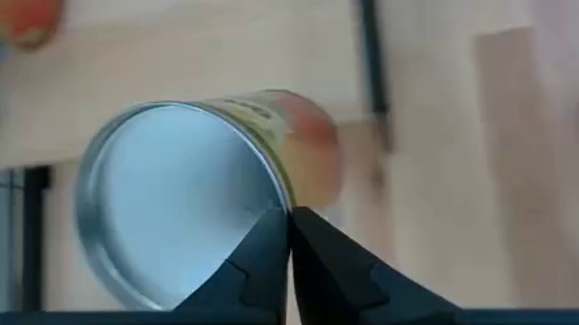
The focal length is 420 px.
In the actual world, the orange-labelled can at 174,208 is how far from pixel 269,278 (mm)?

69

I want to know how far pixel 269,16 is from pixel 428,295. In mm, please.

260

The orange-labelled can at 174,208 vs pixel 269,16: is the first one nearer the camera? (yes/no)

Yes

Is pixel 269,278 further back in the scene than pixel 254,232? (yes/no)

No

